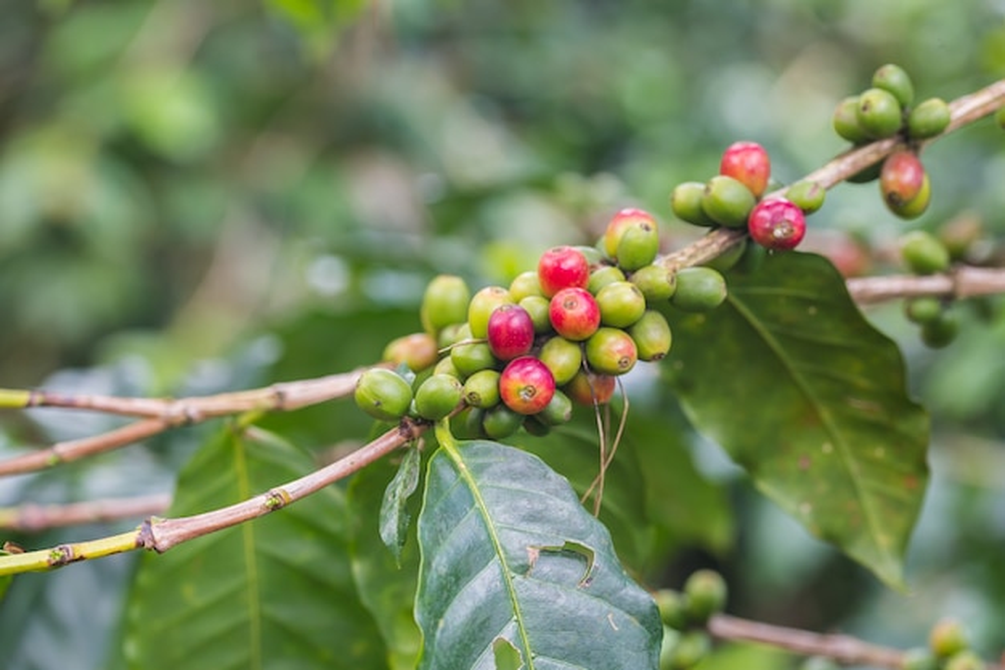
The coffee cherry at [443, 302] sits 39.4 centimeters from the camera.
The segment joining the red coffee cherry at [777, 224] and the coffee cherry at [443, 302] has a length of 8.8 centimeters.
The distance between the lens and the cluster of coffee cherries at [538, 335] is 35.7 centimeters.
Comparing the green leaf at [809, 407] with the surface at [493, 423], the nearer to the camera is the surface at [493, 423].
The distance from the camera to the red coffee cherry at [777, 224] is 35.8 centimeters.
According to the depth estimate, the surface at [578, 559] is 33.6 centimeters from the camera.
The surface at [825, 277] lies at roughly 38.7 centimeters from the camera.
